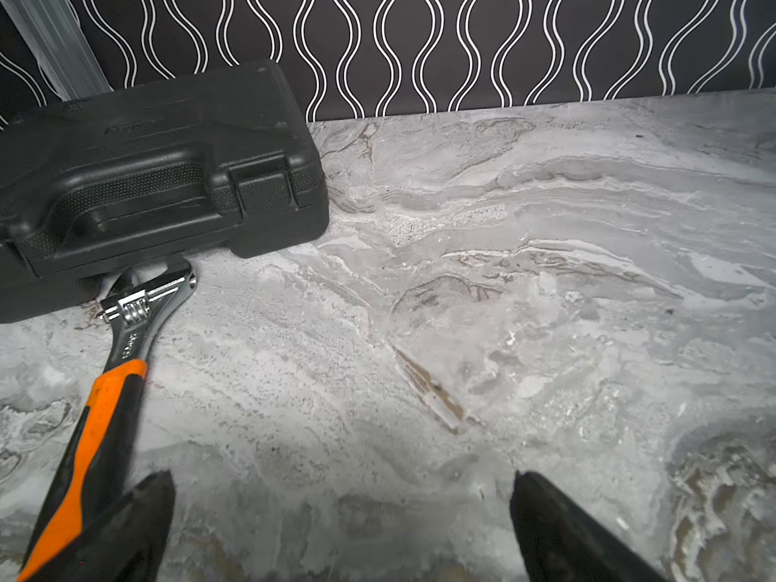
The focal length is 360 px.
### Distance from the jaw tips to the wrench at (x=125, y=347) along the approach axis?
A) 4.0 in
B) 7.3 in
A

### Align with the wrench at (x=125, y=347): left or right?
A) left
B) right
A

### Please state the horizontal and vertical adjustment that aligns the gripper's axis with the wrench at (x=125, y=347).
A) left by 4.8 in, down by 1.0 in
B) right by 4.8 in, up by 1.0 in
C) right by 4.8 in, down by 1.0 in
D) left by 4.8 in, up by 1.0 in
A

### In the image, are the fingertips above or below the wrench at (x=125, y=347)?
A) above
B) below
B

